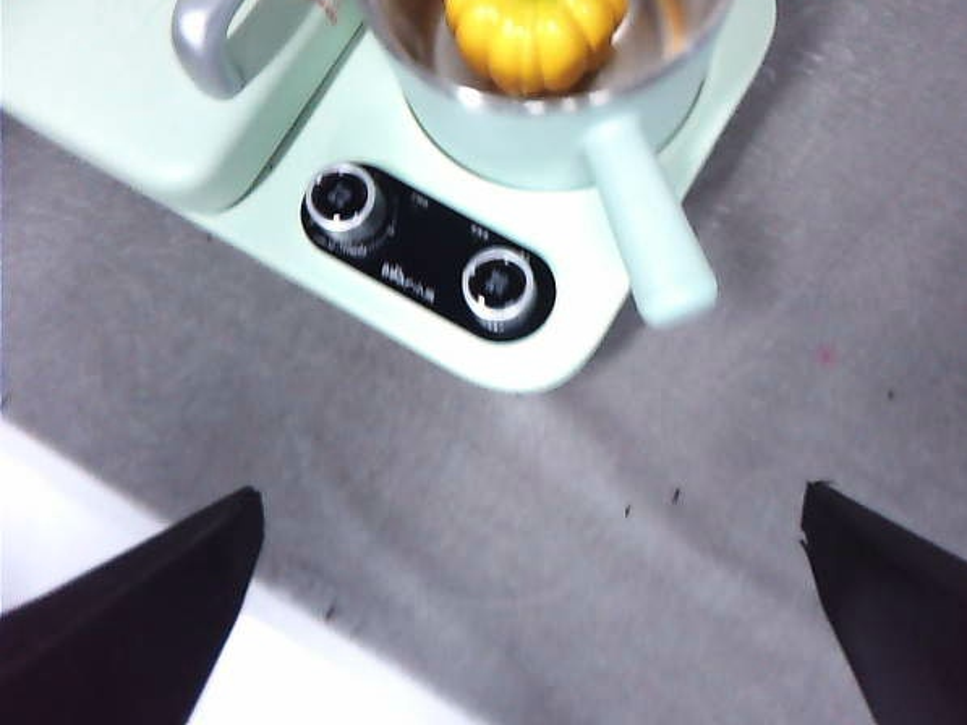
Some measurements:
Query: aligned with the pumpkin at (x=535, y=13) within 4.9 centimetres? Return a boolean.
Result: False
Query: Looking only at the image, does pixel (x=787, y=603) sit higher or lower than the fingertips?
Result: In the image, pixel (x=787, y=603) appears lower than the fingertips.
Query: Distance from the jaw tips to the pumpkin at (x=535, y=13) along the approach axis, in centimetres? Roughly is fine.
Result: Around 24 centimetres to go.
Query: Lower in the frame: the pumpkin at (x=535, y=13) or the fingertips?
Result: In the frame, the fingertips appear lower than the pumpkin at (x=535, y=13).
